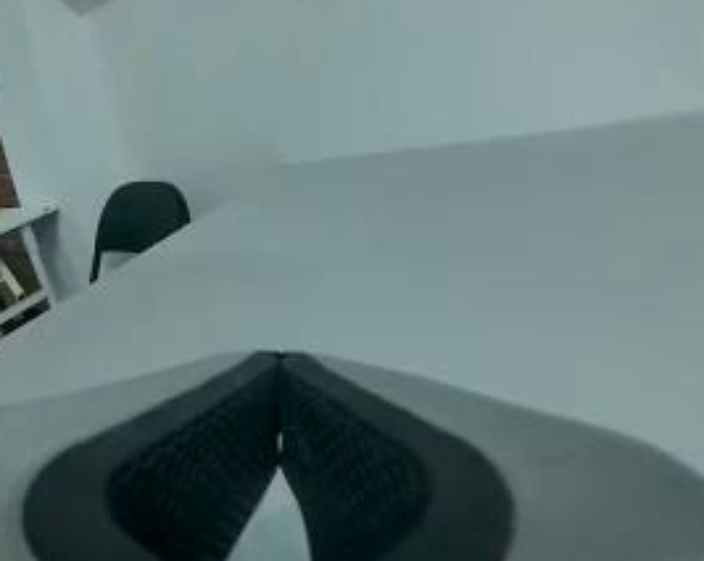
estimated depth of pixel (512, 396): 24.2 centimeters
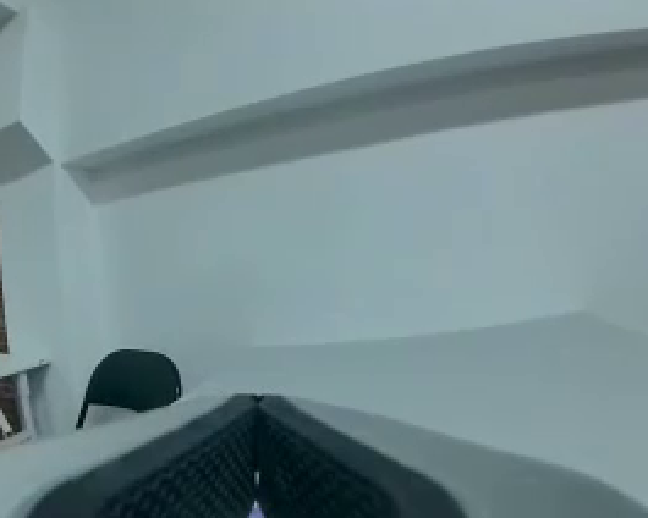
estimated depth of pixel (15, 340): 113.8 centimeters
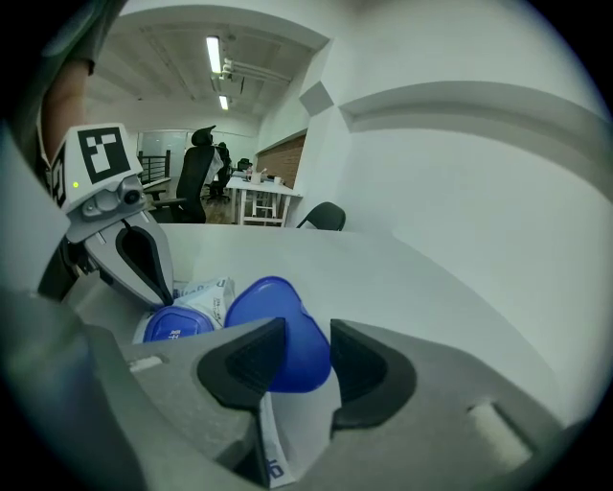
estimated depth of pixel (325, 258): 31.6 centimeters
